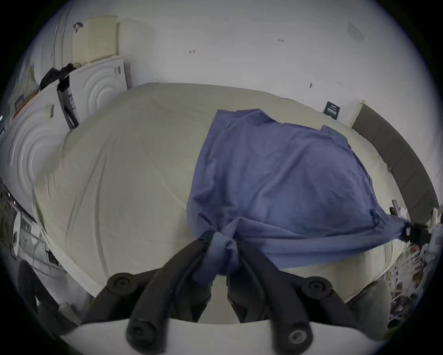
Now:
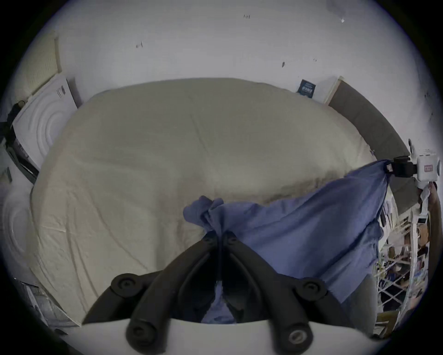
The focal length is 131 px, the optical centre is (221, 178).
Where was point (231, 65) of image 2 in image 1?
[265, 81]
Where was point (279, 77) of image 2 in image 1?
[306, 96]
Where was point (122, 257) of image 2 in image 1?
[146, 168]
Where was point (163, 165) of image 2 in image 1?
[203, 123]
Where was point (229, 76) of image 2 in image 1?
[263, 90]
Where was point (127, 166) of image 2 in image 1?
[174, 120]
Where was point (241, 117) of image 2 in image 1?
[267, 113]
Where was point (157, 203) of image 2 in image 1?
[193, 140]
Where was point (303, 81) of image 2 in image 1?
[328, 103]
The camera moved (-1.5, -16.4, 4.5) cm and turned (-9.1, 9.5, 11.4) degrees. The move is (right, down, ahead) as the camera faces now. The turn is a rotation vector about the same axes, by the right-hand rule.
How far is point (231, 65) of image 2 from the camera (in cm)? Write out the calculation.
In image 1: (265, 81)
Lens distortion: too large to triangulate
Estimated depth ~ 65.3 cm
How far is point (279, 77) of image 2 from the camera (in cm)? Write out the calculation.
In image 1: (306, 96)
Lens distortion: too large to triangulate
Estimated depth ~ 73.2 cm
